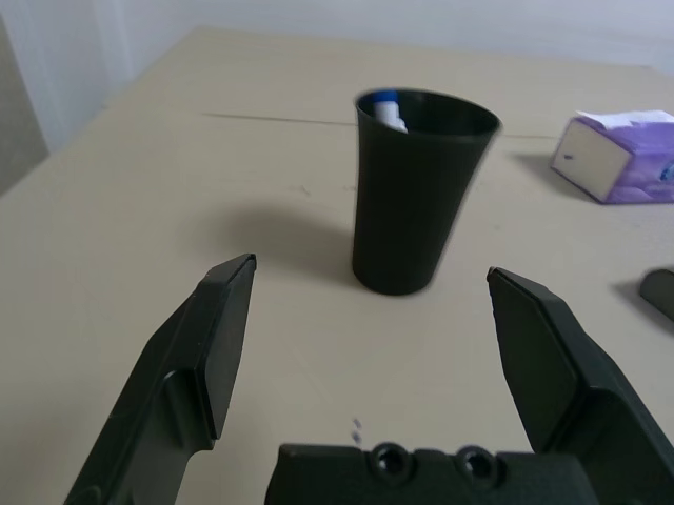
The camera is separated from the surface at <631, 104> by 729mm.
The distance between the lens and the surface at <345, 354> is 255mm.
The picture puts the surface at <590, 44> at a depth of 1029mm.
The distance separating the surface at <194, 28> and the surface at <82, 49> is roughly 300mm.
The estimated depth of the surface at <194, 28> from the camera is 925mm.
